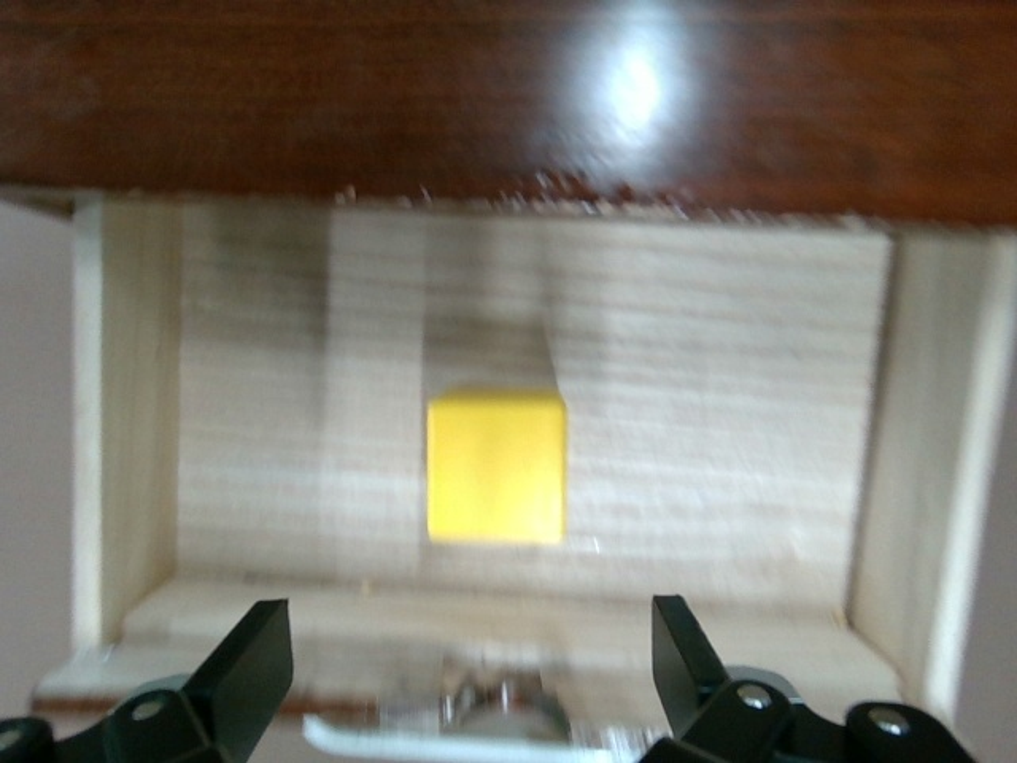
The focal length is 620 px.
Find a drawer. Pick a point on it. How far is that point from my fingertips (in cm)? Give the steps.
Where the fingertips would meet: pixel (471, 608), depth ≈ 16.4 cm
Drawer: pixel (127, 477), depth ≈ 23.5 cm
Ahead = object depth - fingertip depth = 23.5 - 16.4 = 7.1 cm
Right of the fingertips ≈ -13.7 cm
Down from the fingertips ≈ -2.4 cm
Total distance = √(ahead² + right² + down²) = √(7.1² + (-13.7)² + (-2.4)²) = 15.6 cm
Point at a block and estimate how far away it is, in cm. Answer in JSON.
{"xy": [496, 469], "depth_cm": 21.6}
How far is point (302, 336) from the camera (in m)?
0.26
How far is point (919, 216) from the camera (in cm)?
17.0
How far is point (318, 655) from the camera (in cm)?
22.6
